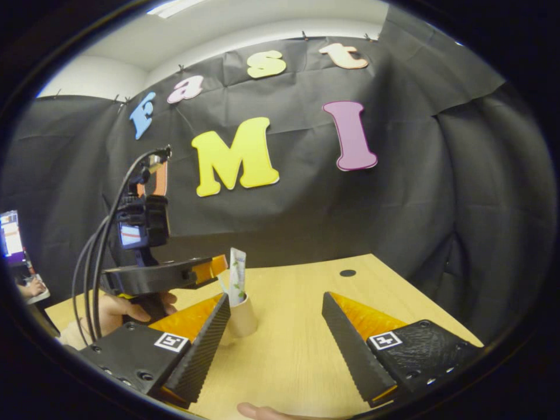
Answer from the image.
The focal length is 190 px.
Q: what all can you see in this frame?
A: A wooden table with a cup holding a slim white item, two handheld grippers, people's hands, a screen at the left edge, and a black curtain with letters on it.
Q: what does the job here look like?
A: Someone seems to be using a handheld gripper to put a slim white item into a cup or take it out.
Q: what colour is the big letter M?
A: Yellow
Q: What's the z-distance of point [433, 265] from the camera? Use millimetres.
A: 557 millimeters
